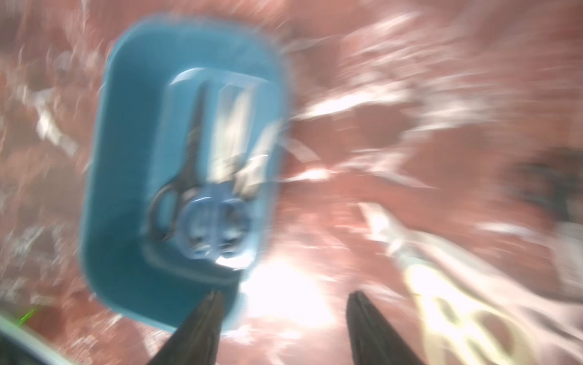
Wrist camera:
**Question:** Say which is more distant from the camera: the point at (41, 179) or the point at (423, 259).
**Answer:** The point at (41, 179)

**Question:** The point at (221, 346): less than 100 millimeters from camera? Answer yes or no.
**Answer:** No

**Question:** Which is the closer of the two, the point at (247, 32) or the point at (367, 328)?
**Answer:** The point at (367, 328)

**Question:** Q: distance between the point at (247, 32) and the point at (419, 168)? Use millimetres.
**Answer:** 233 millimeters

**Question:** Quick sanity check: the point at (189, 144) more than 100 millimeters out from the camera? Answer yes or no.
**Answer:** Yes

